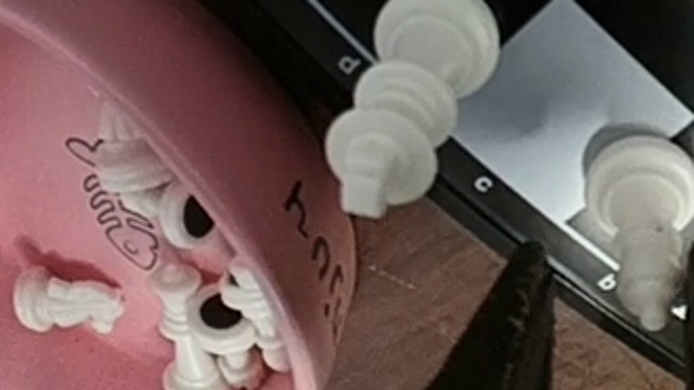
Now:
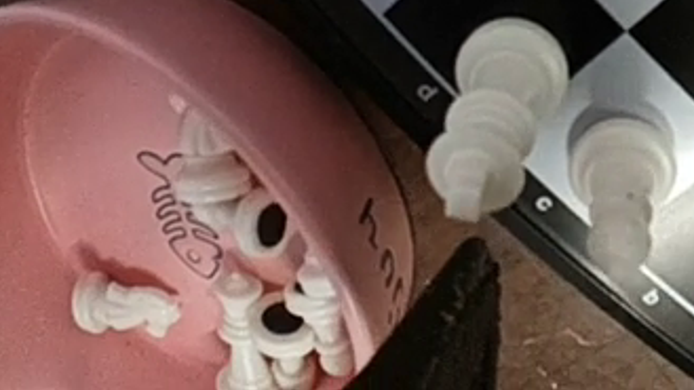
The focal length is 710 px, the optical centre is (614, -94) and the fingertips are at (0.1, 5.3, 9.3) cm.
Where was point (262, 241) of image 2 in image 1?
[190, 231]
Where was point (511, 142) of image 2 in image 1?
[418, 121]
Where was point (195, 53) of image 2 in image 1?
[104, 35]
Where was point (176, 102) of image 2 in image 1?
[92, 86]
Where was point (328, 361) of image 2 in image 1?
[270, 356]
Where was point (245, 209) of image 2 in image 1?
[170, 197]
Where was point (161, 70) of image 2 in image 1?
[66, 54]
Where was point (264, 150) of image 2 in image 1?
[171, 136]
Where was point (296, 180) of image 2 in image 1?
[206, 166]
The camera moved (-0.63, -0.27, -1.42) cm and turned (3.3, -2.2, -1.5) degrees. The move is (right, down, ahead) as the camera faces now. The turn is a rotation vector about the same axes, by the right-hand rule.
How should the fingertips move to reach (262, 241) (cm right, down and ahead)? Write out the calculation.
In image 1: (190, 231)
Lens distortion: too large to triangulate
Depth ~ 12.6 cm
Right of the camera ~ -7.4 cm
Down from the camera ~ 7.1 cm
Offset = (right, down, depth) - fingertips = (-7.4, 7.1, 12.6) - (0.1, 5.3, 9.3) = (-7.5, 1.8, 3.3) cm
Would the fingertips close on that exact spot? no
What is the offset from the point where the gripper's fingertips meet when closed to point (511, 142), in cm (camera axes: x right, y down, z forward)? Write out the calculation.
In image 1: (418, 121)
Lens distortion: noticeable, but triangulation still works here
Without the rotation = (418, 121) rotated by (-3.3, 2.2, 1.5) degrees = (437, 159)
Shift in x = 437 - 511 = -74 px
Pixels from centre = 437 - 614 = -177 px
Depth = (focal length * move right - pixels from centre * move ahead) / shift = (710 * (-0.63) - (-177) * (-1.42)) / (-74) = (-447.3 - 251.34) / (-74) = -698.64 / (-74) = 9.4 cm
Right of the camera ~ -1.4 cm
Down from the camera ~ 3.3 cm
Offset = (right, down, depth) - fingertips = (-1.4, 3.3, 9.4) - (0.1, 5.3, 9.3) = (-1.5, -2.0, 0.1) cm
Would the fingertips close on that exact spot? maybe
